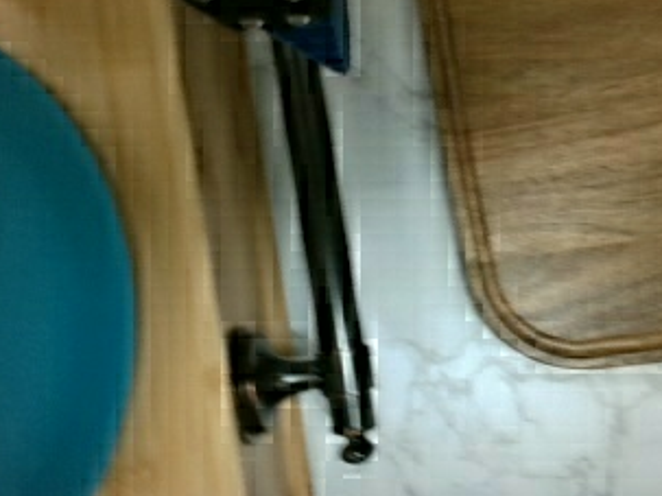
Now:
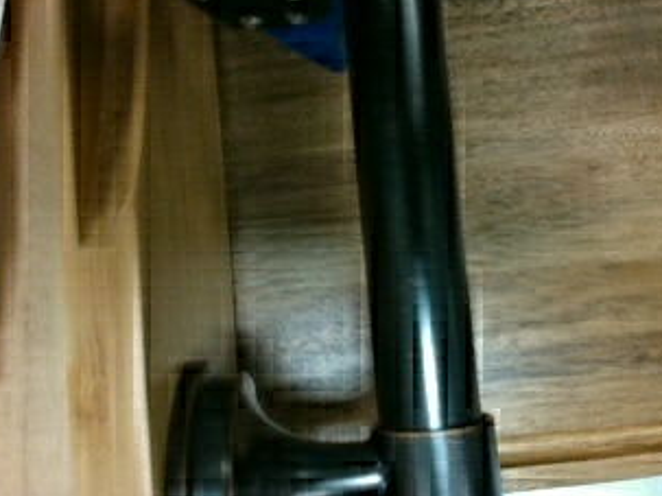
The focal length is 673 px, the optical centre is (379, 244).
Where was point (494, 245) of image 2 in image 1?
out of view
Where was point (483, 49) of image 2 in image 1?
out of view
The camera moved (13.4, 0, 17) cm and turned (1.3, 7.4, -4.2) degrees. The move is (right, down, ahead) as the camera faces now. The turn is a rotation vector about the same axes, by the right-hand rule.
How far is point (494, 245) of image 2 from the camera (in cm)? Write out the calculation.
In image 1: out of view, so can't triangulate
Estimated depth ≈ 20.8 cm
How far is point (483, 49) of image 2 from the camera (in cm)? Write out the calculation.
In image 1: out of view, so can't triangulate
Estimated depth ≈ 21.3 cm
